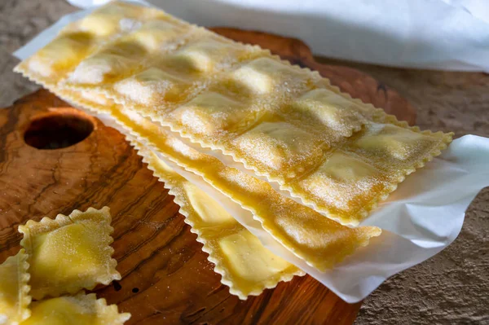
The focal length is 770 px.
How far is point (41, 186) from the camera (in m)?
0.41
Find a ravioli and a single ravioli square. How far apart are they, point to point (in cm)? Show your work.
Ravioli: pixel (248, 193), depth: about 38.3 cm
Single ravioli square: pixel (69, 252), depth: about 35.8 cm
Difference in the image plane: about 8.7 cm
Depth difference = 38.3 - 35.8 = 2.5 cm
Distance = sqrt(difference in the image plane^2 + depth difference^2) = sqrt(8.7^2 + 2.5^2) = 9.1 cm
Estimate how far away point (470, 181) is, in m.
0.38
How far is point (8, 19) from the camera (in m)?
0.62
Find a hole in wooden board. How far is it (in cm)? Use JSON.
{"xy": [59, 129], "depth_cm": 47.4}
